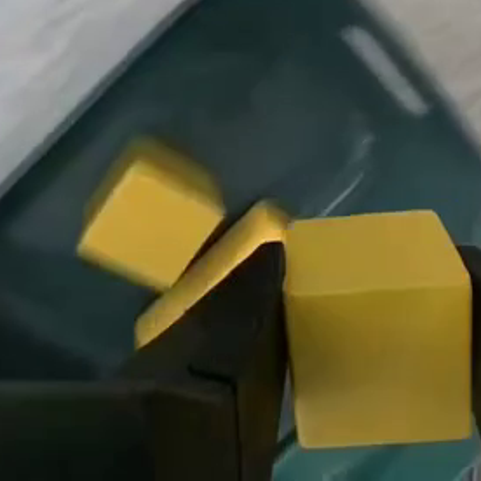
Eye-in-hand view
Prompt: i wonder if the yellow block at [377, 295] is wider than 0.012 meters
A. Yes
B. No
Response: A. Yes

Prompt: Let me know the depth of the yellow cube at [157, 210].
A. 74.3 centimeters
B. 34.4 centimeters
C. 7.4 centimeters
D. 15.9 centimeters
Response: D. 15.9 centimeters

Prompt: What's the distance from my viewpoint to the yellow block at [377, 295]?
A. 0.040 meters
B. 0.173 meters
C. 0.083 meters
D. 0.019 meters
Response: C. 0.083 meters

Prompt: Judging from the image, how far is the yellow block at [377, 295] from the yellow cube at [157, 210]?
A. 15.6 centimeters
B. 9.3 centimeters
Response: B. 9.3 centimeters

